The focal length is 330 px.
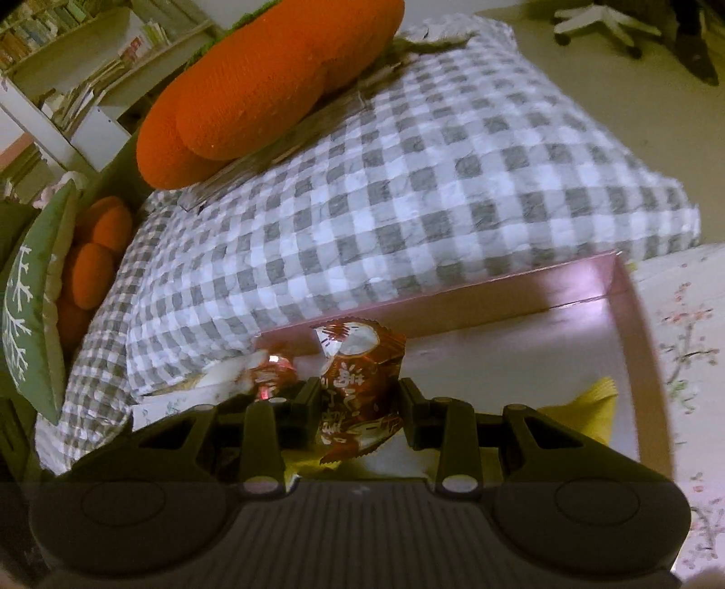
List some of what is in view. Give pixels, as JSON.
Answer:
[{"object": "floral cloth", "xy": [689, 345]}]

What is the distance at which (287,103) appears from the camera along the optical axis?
0.758ft

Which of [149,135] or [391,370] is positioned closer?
[391,370]

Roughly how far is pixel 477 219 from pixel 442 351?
87 mm

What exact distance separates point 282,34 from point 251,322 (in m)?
0.250

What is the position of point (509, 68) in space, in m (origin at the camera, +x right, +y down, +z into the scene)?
(0.142, -0.225, 0.234)

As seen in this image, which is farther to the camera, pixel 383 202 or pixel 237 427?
pixel 383 202

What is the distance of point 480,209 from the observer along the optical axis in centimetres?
18.8

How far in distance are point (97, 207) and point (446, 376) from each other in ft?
2.250

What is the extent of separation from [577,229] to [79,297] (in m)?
0.647

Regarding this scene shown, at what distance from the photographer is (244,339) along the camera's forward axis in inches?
11.20

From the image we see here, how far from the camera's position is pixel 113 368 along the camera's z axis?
36.0 centimetres

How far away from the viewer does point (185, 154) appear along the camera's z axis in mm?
268

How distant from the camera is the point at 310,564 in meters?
0.037

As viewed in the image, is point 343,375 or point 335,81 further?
point 335,81

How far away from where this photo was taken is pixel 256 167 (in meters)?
0.323

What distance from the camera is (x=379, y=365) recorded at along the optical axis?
0.129 meters

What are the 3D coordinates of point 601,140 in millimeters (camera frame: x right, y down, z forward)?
(169, -117, 168)
